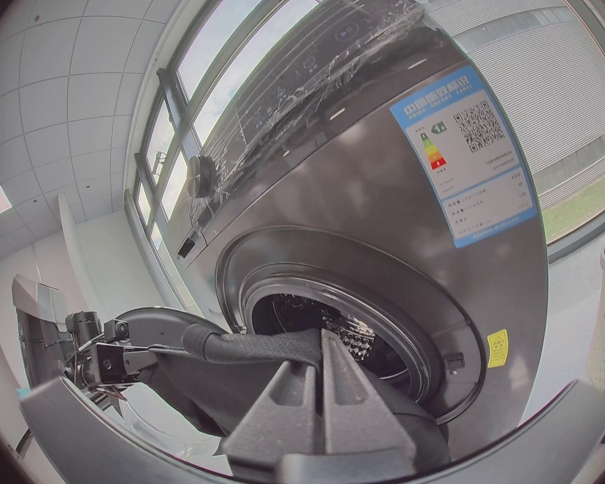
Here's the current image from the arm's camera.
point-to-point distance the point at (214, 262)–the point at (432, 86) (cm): 36
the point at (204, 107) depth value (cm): 123
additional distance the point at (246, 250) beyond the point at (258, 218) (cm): 5
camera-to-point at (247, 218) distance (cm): 22
